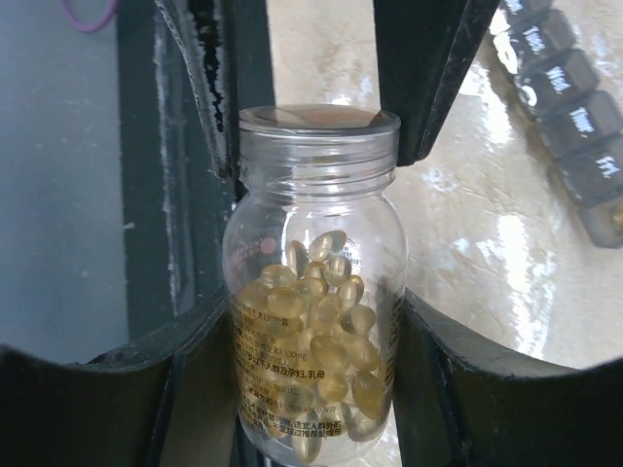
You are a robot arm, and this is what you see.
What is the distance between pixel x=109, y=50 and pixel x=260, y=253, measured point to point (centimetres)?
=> Around 36.4 cm
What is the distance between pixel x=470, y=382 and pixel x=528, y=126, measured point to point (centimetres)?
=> Around 23.4 cm
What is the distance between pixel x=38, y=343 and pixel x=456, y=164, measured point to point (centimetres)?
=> Around 40.0 cm
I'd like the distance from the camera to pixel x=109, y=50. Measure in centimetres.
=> Around 35.3 cm
